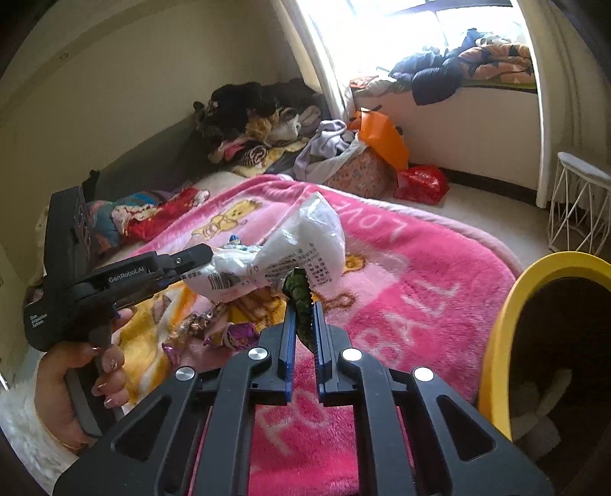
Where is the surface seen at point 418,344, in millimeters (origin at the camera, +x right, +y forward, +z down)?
(103, 182, 85)

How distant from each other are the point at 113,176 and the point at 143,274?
7.527 feet

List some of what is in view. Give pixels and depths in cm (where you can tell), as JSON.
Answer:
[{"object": "pink cartoon blanket", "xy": [401, 275], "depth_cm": 25.9}, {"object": "purple candy wrapper", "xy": [239, 334], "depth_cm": 21.6}, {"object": "crinkly green wrapper", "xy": [300, 301], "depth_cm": 11.4}, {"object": "yellow bin", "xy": [535, 343]}]

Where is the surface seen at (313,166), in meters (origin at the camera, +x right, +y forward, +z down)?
(0.058, 1.424, -0.530)

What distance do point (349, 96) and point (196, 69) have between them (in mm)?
1613

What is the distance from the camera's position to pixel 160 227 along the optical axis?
3.052 feet

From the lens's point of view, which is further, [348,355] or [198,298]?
[198,298]

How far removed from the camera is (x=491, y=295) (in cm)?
19.0

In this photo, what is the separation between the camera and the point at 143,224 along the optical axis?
100.9 cm

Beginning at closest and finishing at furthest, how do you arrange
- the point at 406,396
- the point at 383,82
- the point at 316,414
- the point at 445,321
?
the point at 406,396 → the point at 316,414 → the point at 445,321 → the point at 383,82

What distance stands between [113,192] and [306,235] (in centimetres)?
229.6

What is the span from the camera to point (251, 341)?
8.44 inches

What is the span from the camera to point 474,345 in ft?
0.54

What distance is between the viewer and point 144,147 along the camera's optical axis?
165.5cm

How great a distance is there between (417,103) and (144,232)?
1731 millimetres

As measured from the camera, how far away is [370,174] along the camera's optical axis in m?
1.37

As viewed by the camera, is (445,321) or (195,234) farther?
(195,234)

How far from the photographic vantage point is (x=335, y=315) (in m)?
0.24
